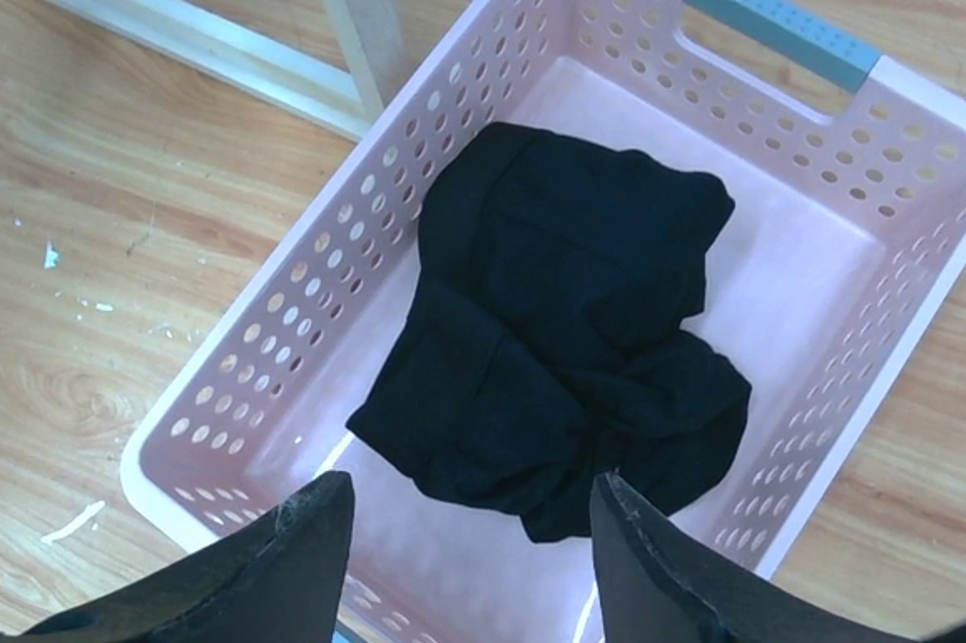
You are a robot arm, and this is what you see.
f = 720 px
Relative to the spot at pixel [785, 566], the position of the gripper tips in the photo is higher.
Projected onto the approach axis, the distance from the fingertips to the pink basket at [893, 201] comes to 18.6 centimeters.
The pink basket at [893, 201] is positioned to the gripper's right.
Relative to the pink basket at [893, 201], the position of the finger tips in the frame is lower.
